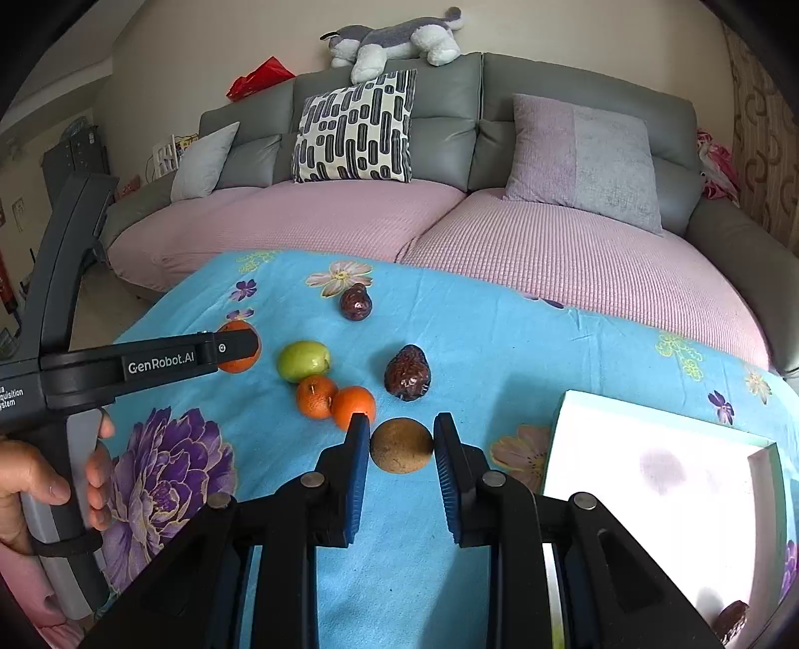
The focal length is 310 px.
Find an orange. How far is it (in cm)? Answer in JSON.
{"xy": [317, 391], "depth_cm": 23.1}
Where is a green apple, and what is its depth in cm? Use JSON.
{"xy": [300, 359], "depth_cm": 25.1}
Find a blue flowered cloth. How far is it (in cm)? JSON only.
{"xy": [503, 354], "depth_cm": 27.4}
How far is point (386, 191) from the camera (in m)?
0.692
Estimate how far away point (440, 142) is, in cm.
78.1
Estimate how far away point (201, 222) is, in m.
0.715
